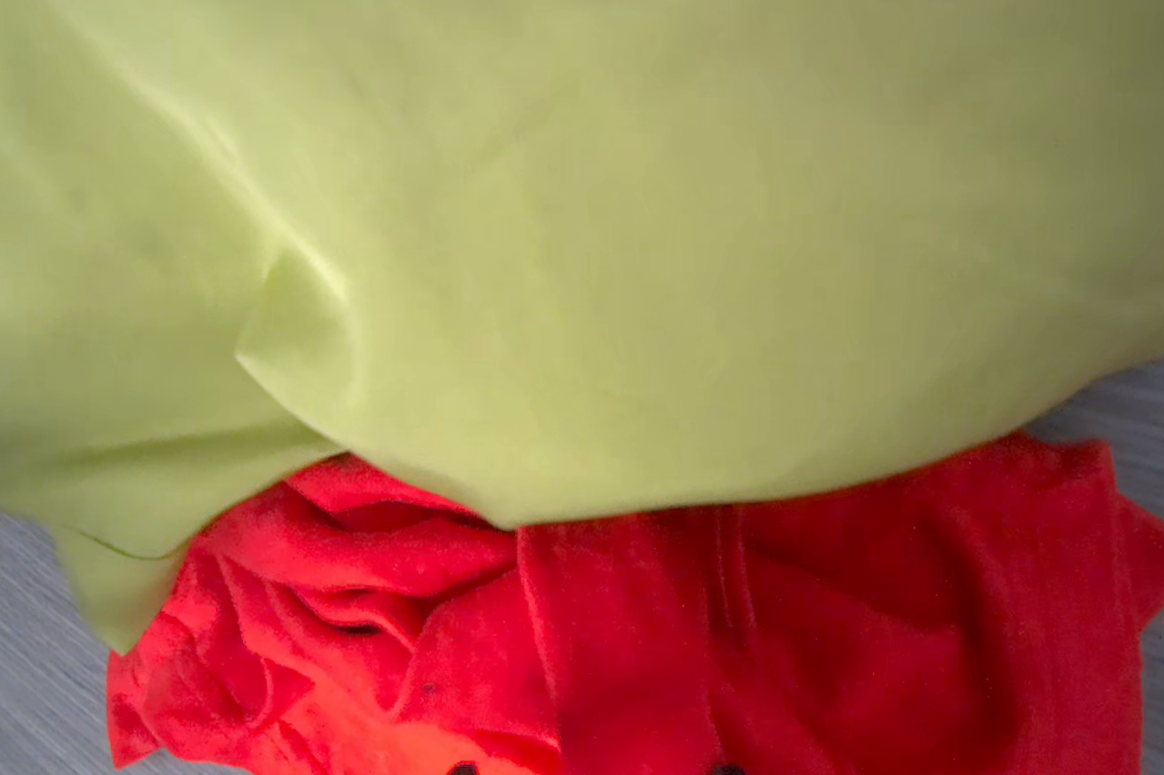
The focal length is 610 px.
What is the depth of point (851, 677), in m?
0.130
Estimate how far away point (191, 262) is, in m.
0.103
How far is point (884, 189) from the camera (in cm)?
6.7
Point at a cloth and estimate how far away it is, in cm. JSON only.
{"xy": [877, 641], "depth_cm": 13.0}
